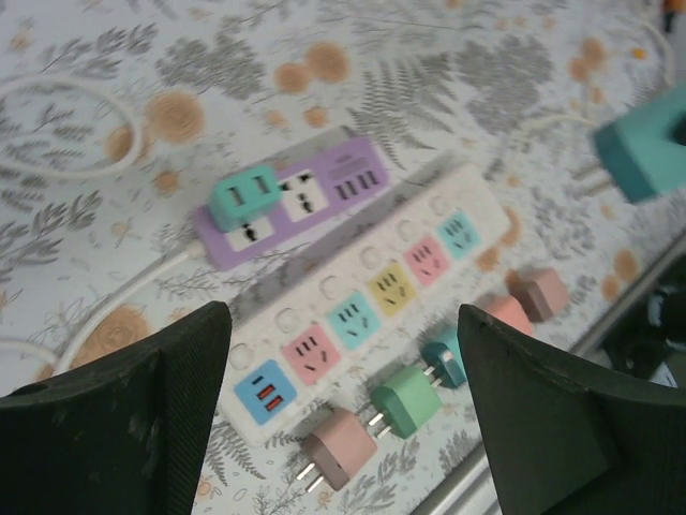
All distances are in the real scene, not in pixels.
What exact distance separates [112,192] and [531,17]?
1.618 ft

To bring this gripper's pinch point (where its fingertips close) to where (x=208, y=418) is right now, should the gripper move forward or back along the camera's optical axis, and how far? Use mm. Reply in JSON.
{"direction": "back", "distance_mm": 24}

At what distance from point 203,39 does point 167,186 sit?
0.425 feet

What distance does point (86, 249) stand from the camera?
29.3 centimetres

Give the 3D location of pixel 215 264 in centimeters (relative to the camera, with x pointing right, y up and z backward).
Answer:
(-8.9, -0.4, -30.3)

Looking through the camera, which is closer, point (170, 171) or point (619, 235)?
point (170, 171)

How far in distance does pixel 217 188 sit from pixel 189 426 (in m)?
0.17

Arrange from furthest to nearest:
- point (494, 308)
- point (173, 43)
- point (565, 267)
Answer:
point (565, 267) → point (494, 308) → point (173, 43)

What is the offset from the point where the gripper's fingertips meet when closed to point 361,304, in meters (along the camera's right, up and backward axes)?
(0.017, -0.017, -0.181)

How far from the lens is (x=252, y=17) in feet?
1.19

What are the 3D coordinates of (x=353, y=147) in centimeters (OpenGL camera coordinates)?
(1.2, 9.1, -34.6)

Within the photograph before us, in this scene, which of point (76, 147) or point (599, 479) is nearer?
point (599, 479)

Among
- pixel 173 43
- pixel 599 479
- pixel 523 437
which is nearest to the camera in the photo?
pixel 599 479

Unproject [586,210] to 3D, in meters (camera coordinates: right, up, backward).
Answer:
(0.285, 0.055, -0.479)

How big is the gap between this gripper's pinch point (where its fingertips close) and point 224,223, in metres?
0.15

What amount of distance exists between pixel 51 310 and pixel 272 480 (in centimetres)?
20.0

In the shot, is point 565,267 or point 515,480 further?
point 565,267

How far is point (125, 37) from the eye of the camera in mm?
322

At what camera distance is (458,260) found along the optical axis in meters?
0.37

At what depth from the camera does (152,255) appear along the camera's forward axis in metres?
0.31

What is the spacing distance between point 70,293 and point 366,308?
0.695 feet

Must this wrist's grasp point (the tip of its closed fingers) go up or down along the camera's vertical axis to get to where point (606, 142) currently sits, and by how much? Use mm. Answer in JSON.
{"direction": "up", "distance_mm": 77}

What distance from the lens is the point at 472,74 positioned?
44.4 cm

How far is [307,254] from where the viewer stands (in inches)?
13.83

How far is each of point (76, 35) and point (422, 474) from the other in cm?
44.7

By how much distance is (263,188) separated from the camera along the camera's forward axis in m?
0.27

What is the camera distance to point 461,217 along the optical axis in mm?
376
